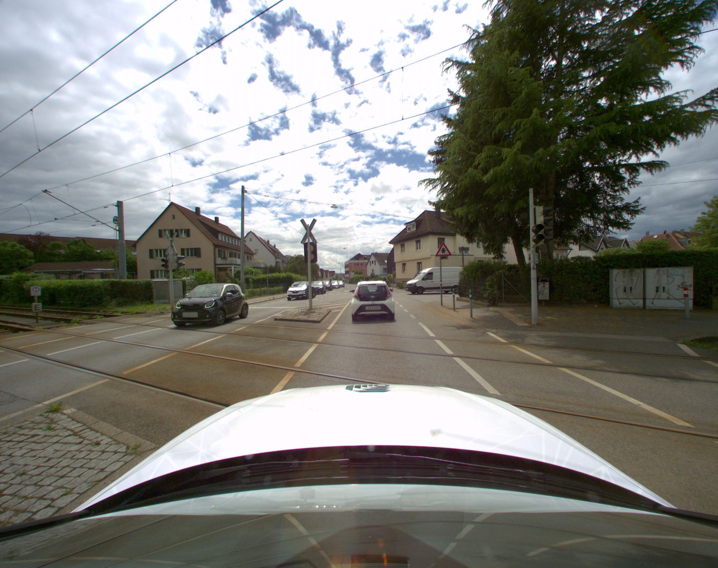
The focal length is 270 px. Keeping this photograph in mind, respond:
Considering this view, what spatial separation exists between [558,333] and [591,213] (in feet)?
20.9

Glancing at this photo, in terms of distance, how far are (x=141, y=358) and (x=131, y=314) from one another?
12531 millimetres

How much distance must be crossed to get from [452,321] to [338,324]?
3.94 m

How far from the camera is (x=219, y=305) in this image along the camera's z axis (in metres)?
9.93

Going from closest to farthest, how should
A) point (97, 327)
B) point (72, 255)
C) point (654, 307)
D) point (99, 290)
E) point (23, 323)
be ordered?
point (654, 307) → point (97, 327) → point (23, 323) → point (99, 290) → point (72, 255)

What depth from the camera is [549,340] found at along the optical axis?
638 centimetres

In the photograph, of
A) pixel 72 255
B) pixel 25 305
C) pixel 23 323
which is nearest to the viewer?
pixel 23 323

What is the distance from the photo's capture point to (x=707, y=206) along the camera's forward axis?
110 feet

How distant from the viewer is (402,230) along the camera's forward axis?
40472 millimetres

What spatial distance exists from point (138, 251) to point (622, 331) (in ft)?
159

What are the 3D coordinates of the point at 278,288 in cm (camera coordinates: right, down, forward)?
(-1114, 76, 3511)

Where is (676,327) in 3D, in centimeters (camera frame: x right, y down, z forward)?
(797, 112, 686)

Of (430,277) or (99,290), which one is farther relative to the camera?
(430,277)

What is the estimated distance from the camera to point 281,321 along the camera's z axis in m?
10.3

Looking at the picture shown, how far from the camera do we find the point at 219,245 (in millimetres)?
39070

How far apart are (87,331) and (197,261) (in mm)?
32052

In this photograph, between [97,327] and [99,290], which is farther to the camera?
[99,290]

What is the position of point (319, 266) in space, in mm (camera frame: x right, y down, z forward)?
(-9415, -3358, 56769)

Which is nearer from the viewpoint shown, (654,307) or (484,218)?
(654,307)

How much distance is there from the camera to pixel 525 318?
896cm

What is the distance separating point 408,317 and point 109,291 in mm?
19605

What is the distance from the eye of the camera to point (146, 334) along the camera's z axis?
8.22 metres

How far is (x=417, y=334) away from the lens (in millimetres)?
7418
